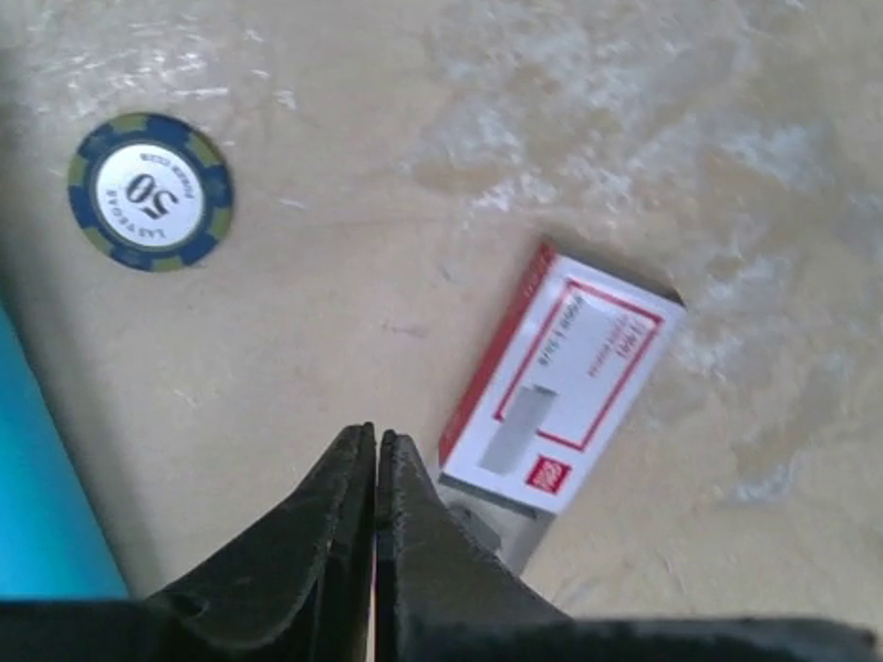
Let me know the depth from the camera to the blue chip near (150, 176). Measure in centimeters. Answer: 19.7 cm
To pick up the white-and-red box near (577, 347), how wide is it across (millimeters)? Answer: 40 mm
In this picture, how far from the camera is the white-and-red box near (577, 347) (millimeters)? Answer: 204 mm
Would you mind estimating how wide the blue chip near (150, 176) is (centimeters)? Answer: 4.0 cm
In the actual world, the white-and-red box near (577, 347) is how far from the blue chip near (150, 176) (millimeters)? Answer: 113 mm
